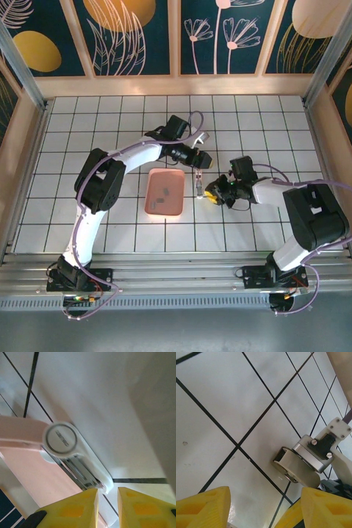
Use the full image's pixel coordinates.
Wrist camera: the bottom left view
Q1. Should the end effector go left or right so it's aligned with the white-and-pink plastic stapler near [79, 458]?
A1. Left

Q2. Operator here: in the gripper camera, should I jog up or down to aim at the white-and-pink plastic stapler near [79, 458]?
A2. Up

